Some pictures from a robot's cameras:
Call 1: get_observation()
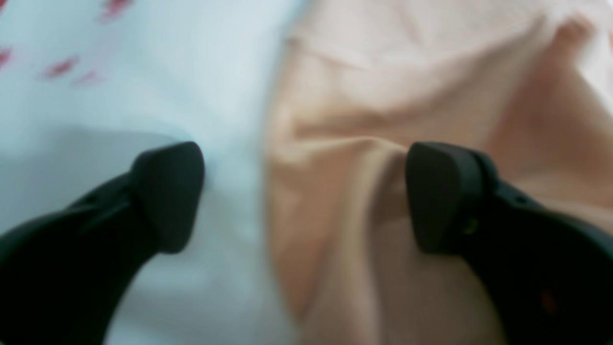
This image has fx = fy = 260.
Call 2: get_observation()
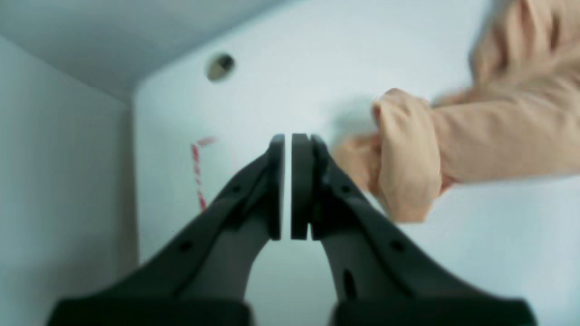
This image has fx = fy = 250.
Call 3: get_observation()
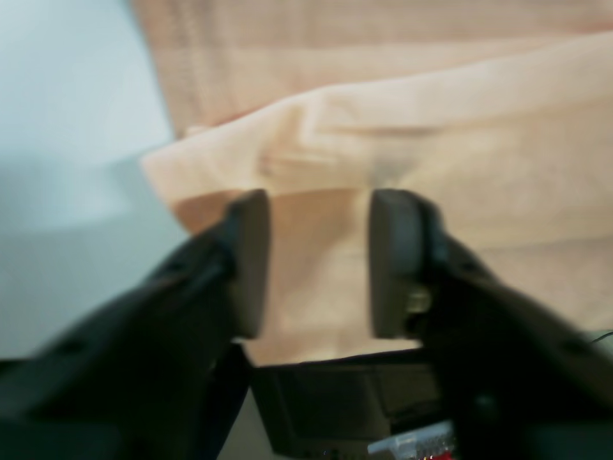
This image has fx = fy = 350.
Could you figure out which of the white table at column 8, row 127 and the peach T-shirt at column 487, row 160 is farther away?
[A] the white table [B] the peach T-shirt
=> [A]
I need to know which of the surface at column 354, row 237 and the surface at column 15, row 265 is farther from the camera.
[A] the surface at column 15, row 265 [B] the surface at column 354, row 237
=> [A]
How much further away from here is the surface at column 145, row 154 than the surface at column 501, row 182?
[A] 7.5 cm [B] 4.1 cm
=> [B]
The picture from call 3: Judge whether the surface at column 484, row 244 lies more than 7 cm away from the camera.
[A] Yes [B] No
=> [A]
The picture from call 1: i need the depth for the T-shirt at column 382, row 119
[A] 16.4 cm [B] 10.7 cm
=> [B]
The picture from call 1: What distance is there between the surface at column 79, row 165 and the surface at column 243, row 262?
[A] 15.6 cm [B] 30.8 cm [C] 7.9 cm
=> [C]
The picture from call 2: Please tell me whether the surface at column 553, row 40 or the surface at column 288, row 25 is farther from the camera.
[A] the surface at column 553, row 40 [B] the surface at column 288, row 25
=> [B]
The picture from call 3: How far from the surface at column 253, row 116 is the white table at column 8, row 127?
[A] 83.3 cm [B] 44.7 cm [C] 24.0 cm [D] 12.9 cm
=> [D]
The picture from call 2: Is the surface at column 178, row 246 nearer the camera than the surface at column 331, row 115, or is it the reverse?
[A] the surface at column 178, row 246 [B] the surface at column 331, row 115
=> [A]
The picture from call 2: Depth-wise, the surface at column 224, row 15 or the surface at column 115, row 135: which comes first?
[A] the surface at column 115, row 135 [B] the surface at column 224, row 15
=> [B]
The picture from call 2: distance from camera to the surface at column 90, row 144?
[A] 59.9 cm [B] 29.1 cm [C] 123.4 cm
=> [A]
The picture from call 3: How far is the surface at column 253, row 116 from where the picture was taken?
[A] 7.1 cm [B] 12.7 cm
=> [B]
